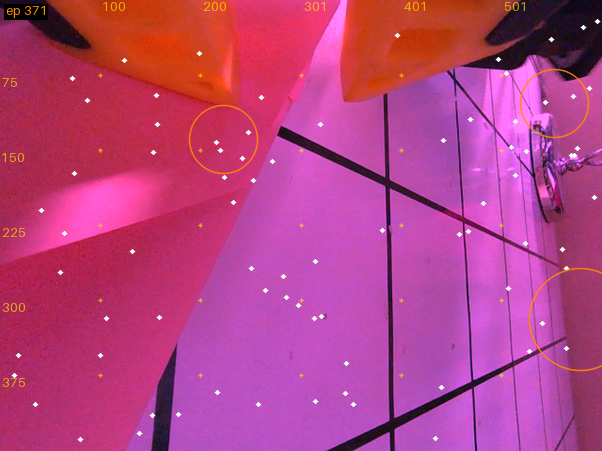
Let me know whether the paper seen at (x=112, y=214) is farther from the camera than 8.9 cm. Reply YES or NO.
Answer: NO
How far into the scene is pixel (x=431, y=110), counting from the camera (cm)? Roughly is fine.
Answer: 22
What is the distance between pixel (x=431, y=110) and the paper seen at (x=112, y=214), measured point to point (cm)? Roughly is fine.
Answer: 20
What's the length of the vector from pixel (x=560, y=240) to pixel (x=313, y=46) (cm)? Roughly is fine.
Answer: 62
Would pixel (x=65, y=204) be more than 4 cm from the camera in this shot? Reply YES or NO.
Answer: YES
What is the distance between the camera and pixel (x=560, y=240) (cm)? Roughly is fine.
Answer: 59
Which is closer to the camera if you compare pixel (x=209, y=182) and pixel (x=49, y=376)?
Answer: pixel (x=49, y=376)
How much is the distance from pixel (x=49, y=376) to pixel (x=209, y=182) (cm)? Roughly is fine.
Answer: 5
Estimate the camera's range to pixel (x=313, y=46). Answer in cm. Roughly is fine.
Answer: 13
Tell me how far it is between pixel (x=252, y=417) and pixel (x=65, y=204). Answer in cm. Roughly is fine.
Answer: 7
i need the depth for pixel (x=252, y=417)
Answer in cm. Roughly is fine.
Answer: 10
